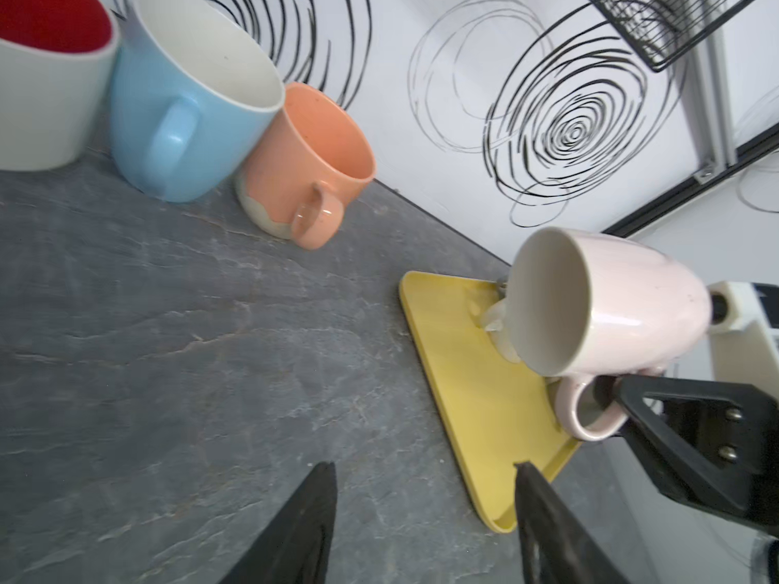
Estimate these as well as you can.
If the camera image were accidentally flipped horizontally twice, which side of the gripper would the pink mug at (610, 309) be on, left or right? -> right
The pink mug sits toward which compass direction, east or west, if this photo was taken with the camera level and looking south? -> west
